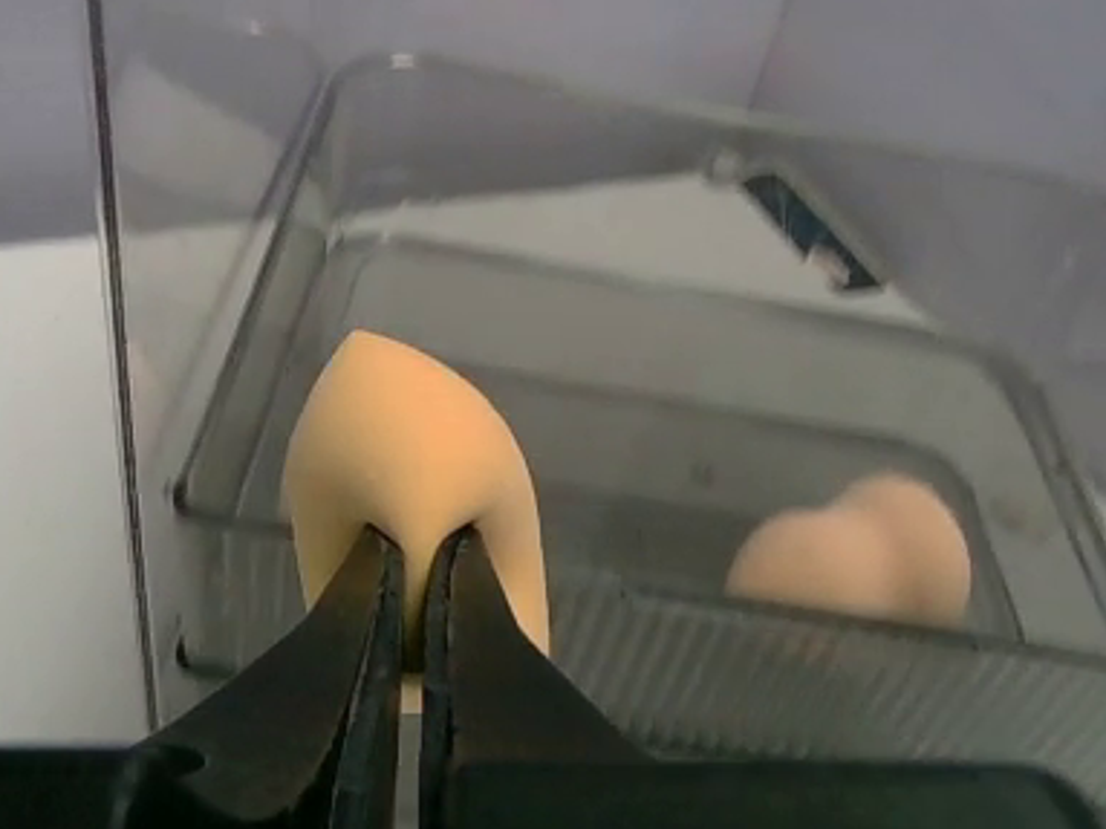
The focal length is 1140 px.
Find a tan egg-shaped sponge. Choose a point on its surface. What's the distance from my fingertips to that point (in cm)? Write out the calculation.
Where the fingertips would meet: at (423, 556), depth ≈ 14.9 cm
Tan egg-shaped sponge: at (397, 449), depth ≈ 14.5 cm
Forward = object depth − fingertip depth = 14.5 − 14.9 = -0.4 cm
Right of the fingertips ≈ -0.3 cm
Down from the fingertips ≈ -1.4 cm
Distance = √(forward² + right² + down²) = √((-0.4)² + (-0.3)² + (-1.4)²) = 1.5 cm
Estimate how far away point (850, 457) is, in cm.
41.0
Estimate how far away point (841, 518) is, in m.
0.262
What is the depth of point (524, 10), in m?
0.566
